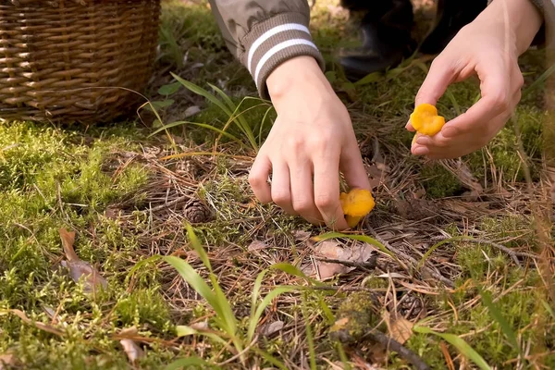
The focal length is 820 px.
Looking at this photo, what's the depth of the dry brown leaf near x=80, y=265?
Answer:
Around 71.7 centimetres
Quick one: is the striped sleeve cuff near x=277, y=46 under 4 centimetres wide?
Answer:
No
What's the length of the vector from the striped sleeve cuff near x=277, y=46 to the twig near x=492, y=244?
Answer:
Around 28.8 centimetres
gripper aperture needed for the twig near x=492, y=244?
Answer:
Around 0.4 centimetres
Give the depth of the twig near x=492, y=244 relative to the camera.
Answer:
Around 72.5 centimetres
